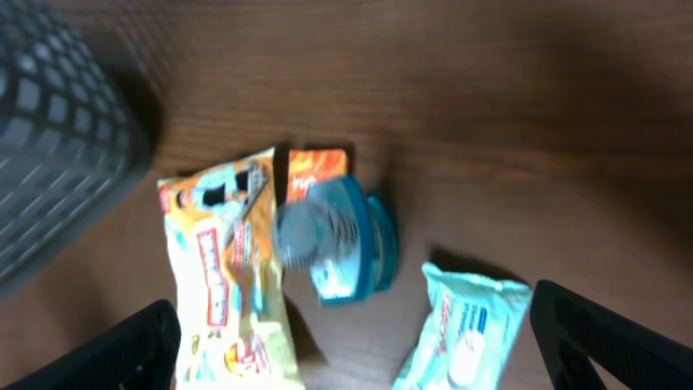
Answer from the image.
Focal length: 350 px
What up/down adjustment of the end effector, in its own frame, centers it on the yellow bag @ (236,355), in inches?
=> 6.1 inches down.
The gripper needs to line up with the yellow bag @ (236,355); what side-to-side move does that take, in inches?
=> 3.3 inches to the left.
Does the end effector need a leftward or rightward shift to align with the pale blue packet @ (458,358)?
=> Right.
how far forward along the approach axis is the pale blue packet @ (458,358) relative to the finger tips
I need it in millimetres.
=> 108 millimetres.
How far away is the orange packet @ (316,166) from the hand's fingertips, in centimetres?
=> 21.9 centimetres.
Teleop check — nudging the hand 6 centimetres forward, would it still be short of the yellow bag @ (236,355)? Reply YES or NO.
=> YES.
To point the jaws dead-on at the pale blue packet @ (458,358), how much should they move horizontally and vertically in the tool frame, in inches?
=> 3.2 inches to the right / 5.5 inches down.
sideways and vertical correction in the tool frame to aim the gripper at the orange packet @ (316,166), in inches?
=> 1.0 inches to the left / 1.3 inches down.
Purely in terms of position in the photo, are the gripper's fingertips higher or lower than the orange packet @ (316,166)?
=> Lower.
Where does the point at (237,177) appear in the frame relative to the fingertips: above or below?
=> Above.
